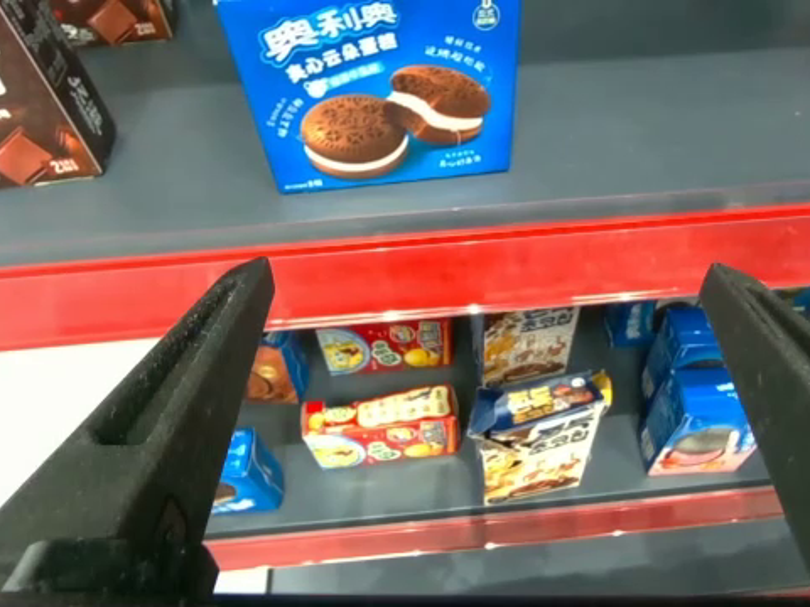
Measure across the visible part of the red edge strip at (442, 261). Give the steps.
Actual size: about 4.0 cm
Edges: (440, 231), (447, 315)
Apparent size = sqrt((447 - 440)^2 + (315 - 231)^2) = 84 px
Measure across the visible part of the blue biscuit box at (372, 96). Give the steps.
Actual size: about 11.0 cm
Edges: (247, 96), (513, 96)
Apparent size = 513 - 247 = 266 px
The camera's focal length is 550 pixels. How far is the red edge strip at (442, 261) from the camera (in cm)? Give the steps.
Distance from the camera = focal length * actual size / apparent size = 550 * 4.0 / 84 = 26.2 cm
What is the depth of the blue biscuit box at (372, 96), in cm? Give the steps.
Distance from the camera = focal length * actual size / apparent size = 550 * 11.0 / 266 = 22.7 cm
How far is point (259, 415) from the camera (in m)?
0.628
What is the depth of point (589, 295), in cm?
26.0
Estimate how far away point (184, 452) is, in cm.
8.2
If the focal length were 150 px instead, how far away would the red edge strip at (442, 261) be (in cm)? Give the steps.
Distance from the camera = focal length * actual size / apparent size = 150 * 4.0 / 84 = 7.1 cm
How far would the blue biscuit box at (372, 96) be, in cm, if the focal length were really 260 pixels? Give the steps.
Distance from the camera = focal length * actual size / apparent size = 260 * 11.0 / 266 = 10.8 cm
